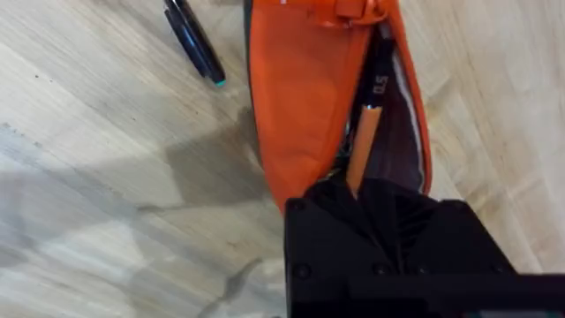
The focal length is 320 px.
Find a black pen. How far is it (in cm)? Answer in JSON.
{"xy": [189, 32], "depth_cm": 20.7}
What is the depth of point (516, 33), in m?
0.277
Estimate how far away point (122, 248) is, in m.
0.290
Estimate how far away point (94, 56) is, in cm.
21.0
